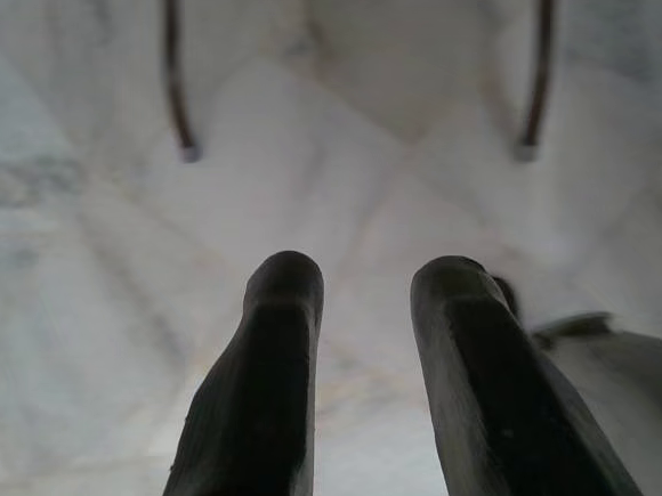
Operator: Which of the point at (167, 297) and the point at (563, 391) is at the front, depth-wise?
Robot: The closer one is the point at (563, 391).
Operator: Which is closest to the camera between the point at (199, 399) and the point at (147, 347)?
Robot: The nearer one is the point at (199, 399).
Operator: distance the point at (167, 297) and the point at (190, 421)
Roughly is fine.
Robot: They're about 56 cm apart.
